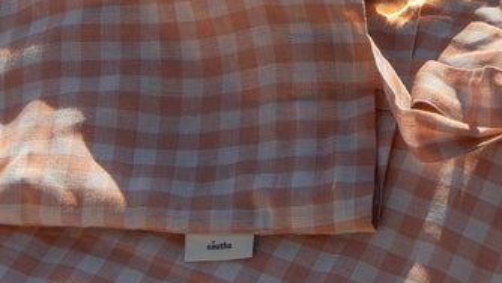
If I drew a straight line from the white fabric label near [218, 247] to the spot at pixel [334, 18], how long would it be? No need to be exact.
0.2 meters.
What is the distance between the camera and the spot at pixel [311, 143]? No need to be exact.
1.3 meters.
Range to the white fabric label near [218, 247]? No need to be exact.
1.3 meters.
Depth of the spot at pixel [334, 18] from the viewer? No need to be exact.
1.3 meters.
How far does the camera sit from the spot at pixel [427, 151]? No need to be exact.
1.3 meters.
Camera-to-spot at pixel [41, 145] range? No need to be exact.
1.3 meters.
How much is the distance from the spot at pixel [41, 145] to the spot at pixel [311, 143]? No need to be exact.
0.2 meters.
